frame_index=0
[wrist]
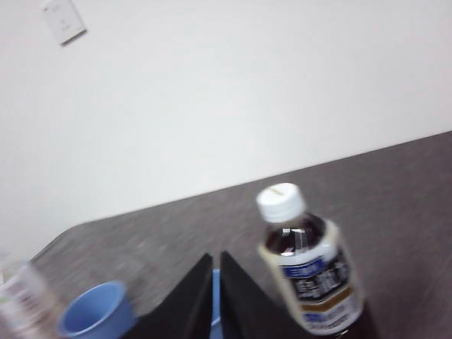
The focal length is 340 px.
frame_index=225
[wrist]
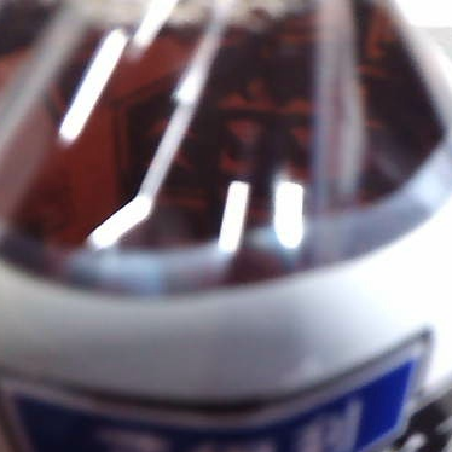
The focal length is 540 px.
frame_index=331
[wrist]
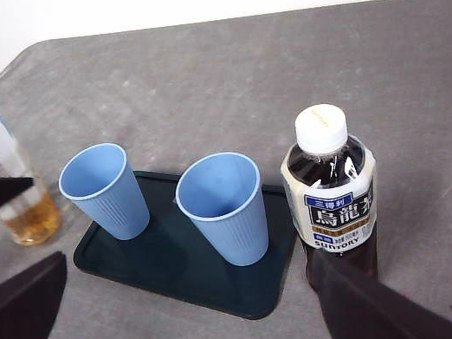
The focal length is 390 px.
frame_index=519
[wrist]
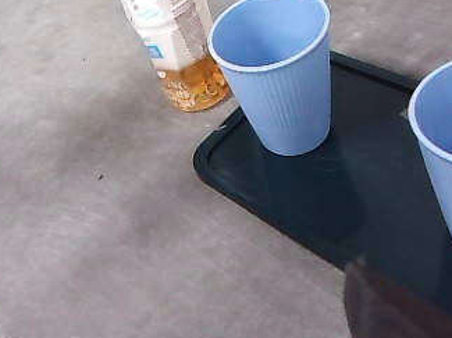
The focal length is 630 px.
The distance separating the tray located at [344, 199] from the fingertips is 0.346 m.
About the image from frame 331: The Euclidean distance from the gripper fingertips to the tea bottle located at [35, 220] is 0.439 m.
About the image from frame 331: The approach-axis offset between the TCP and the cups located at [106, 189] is 0.274 m.
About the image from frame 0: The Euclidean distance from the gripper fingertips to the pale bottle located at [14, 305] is 0.412 m.
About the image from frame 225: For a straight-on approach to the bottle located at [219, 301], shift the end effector 0.003 m to the left and 0.029 m up.
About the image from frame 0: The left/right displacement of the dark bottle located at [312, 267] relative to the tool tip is 0.067 m to the right.
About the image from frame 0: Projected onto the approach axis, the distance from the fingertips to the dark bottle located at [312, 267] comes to 0.096 m.
